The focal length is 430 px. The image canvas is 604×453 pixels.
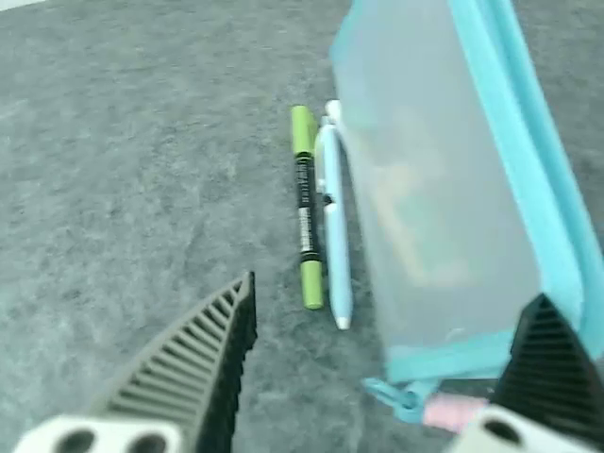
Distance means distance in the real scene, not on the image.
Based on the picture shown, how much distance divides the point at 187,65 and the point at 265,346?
23.1 cm

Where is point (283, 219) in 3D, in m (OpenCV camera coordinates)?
(-0.010, -0.005, 0.263)

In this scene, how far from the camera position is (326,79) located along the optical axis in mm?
324

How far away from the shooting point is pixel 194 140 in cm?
29.6

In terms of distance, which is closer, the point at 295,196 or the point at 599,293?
the point at 599,293

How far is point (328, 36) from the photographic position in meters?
0.349

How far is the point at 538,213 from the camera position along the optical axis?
11.3 centimetres

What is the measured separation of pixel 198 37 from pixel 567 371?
0.352 metres

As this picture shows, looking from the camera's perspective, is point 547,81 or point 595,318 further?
point 547,81

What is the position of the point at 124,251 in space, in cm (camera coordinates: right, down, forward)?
(-10.5, 1.4, 25.4)

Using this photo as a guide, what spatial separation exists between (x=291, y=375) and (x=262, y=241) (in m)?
0.079

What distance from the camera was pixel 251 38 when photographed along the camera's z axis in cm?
35.0

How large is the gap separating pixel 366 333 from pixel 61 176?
220 mm

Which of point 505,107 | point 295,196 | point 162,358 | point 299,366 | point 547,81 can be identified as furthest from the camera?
point 547,81

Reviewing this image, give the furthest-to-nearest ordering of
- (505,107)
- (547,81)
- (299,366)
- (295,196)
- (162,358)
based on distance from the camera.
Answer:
(547,81) → (295,196) → (299,366) → (505,107) → (162,358)

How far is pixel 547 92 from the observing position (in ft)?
1.025

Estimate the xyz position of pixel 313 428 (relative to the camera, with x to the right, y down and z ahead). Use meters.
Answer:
(0.006, 0.096, 0.205)

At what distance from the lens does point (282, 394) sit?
0.213m

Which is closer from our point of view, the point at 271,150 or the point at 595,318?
the point at 595,318

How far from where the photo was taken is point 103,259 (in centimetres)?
25.2

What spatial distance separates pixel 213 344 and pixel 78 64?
324 mm

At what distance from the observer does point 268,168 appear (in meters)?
0.283

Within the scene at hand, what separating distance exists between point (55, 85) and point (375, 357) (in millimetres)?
305
